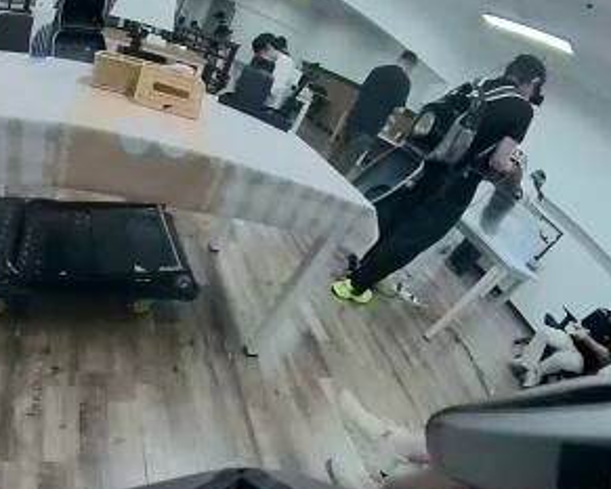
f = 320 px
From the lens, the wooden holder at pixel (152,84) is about 771 mm away.
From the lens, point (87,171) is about 541 mm away.
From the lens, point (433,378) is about 1875 mm away.
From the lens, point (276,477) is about 86 mm away.
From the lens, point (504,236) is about 2121 mm away.
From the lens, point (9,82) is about 541 mm away.
